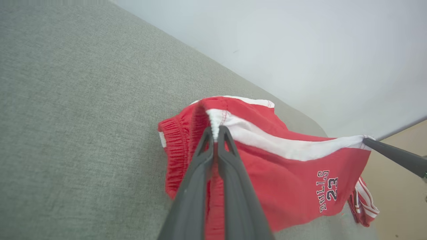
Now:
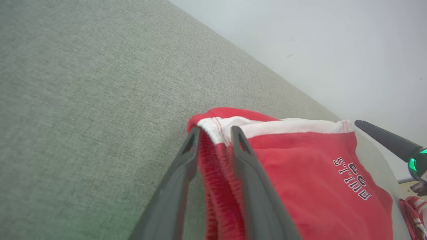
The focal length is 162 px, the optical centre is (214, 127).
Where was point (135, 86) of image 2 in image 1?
[91, 71]
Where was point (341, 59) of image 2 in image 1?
[276, 51]
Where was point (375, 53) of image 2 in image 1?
[301, 44]
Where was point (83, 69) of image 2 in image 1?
[47, 59]
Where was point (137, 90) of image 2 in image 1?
[93, 74]
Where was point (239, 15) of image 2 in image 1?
[185, 17]
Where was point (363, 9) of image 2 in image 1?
[285, 9]
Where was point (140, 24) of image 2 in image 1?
[91, 25]
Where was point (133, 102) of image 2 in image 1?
[91, 82]
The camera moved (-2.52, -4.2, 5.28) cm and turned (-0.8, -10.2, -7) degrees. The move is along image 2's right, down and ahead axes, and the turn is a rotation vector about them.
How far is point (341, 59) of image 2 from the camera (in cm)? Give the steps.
Match in image 1: (276, 51)
Lens distortion: too large to triangulate
Depth by eye ≈ 46.0 cm
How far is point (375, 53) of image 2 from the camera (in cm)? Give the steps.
Match in image 1: (301, 44)
Lens distortion: too large to triangulate
Depth by eye ≈ 43.2 cm
